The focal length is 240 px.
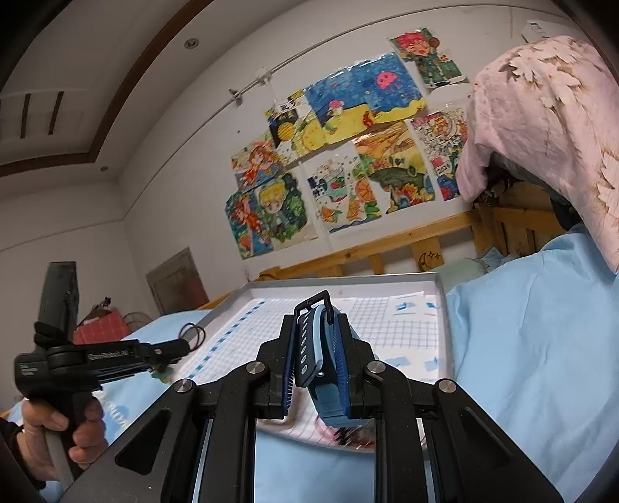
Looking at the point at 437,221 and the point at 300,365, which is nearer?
the point at 300,365

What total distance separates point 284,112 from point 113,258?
221.5 centimetres

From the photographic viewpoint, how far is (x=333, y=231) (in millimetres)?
1089

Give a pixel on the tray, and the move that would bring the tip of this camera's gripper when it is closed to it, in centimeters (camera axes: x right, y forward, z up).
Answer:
[441,310], offset (14.6, 10.8, -1.8)

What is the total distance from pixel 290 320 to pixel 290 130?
1.153m

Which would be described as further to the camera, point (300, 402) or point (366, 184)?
point (366, 184)

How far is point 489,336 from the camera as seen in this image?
0.166 m

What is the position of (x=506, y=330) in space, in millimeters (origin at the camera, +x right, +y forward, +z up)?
(180, 157, -63)

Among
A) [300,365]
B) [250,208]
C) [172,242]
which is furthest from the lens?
[172,242]

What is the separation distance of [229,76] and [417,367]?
5.484 feet

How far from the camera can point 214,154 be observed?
1271 millimetres

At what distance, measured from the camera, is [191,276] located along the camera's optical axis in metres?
1.625

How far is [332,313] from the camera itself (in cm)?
11.6

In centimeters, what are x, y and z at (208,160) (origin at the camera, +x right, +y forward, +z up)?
(-64.8, 130.2, 63.6)

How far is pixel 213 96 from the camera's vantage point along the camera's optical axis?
3.868 ft

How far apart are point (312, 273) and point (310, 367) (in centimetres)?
104.8

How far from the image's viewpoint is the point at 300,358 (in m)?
0.095

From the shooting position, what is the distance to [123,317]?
5.672 ft

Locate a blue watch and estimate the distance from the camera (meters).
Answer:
(310, 348), 0.096 meters
